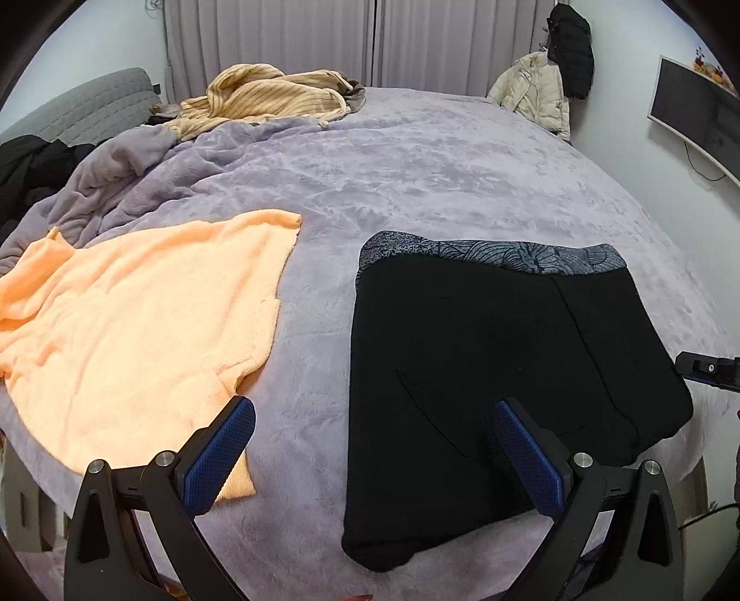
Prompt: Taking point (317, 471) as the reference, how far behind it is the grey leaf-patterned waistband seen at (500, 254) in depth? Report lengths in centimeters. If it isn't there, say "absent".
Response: 4.5

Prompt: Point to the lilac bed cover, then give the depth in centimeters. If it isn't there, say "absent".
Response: (416, 162), 44.4 cm

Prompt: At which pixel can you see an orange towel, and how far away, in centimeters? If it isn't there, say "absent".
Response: (139, 333), 20.8 cm

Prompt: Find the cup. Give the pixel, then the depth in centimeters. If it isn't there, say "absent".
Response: absent

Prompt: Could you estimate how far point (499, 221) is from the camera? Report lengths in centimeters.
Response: 34.0

